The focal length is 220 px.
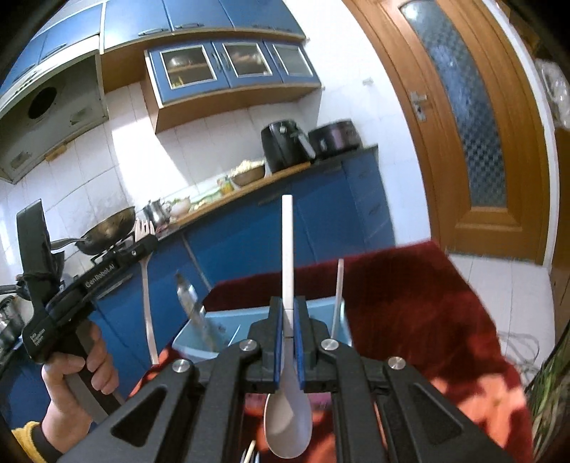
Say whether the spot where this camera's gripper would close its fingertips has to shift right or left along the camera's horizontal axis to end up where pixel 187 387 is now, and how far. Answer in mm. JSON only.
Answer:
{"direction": "left", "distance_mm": 34}

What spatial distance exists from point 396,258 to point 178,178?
1.115m

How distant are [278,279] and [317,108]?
1.426 meters

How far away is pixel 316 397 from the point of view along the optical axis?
177mm

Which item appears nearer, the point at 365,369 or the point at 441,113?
the point at 365,369

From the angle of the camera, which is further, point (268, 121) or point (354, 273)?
point (268, 121)

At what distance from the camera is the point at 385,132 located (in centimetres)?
111.9

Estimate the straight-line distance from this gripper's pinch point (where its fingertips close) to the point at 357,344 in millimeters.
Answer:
178

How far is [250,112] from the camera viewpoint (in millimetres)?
1251

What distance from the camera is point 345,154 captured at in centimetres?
104.8

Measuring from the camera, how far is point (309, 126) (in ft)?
4.965

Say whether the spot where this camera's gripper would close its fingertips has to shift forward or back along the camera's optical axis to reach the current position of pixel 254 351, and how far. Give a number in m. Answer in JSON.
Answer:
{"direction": "back", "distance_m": 0.055}

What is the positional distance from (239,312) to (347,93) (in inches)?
58.42

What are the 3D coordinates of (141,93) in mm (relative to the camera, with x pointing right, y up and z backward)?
(-841, 901, -827)

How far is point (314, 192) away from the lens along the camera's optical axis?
960mm

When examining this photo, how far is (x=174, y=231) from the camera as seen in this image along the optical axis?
607 millimetres

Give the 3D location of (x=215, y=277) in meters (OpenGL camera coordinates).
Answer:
(-0.242, -0.103, -0.721)

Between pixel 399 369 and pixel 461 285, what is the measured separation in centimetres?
28.3

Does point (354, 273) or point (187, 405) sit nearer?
point (187, 405)

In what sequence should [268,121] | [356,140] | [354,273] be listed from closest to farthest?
1. [354,273]
2. [356,140]
3. [268,121]

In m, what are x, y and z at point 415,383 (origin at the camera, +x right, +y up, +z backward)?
(0.043, -0.045, -0.052)

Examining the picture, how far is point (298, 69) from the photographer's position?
42.50 inches

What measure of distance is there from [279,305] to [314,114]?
167.6 cm

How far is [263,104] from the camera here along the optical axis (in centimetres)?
129.4

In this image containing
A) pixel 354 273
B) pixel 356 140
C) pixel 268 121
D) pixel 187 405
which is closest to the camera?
pixel 187 405

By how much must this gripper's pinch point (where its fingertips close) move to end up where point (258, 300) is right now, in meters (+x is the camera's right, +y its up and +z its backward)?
(-0.057, -0.074, -0.319)

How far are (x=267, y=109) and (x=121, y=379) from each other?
1.722 m
